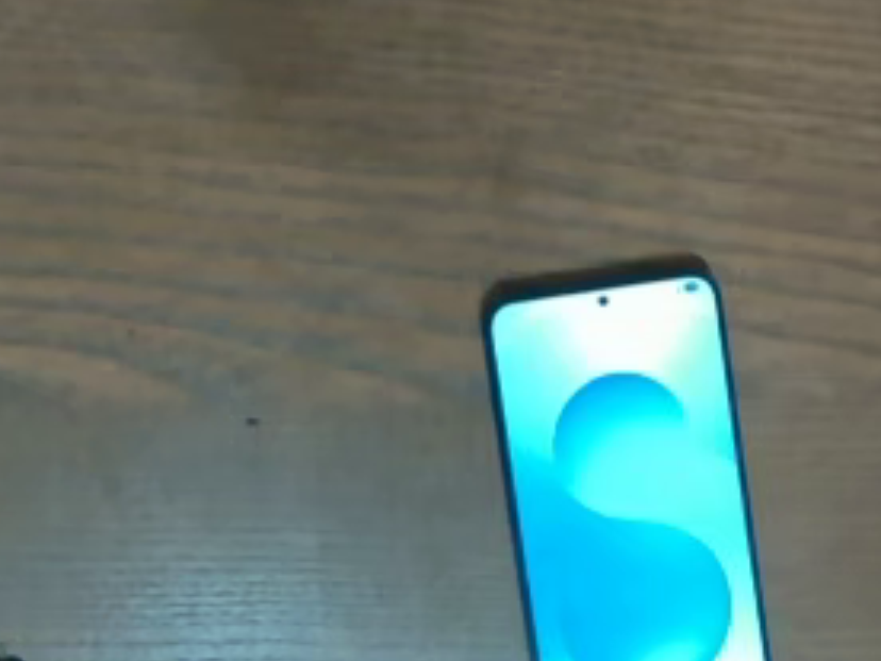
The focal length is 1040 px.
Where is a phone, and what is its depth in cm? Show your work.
Pixel: (608, 365)
Endpoints: (515, 542), (749, 509)
Span in the image = √((749 - 515)² + (542 - 509)²) = 236 px
True span ≈ 7.4 cm
Depth = focal length · true span / span in the image = 1040 · 7.4 / 236 = 32.6 cm
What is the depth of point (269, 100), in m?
0.313
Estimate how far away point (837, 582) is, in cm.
34.1
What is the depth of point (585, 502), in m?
0.318
